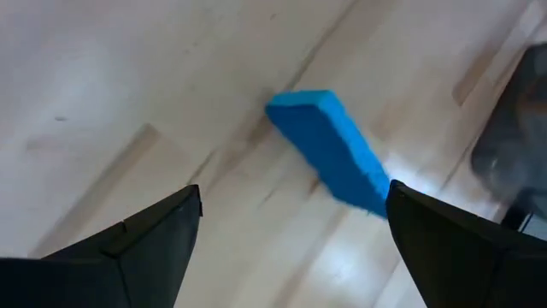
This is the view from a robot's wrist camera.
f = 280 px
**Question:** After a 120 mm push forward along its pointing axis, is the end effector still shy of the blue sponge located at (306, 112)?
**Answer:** no

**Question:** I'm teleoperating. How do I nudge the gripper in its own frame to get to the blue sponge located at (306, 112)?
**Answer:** 9 mm to the right, 21 mm up, 62 mm forward

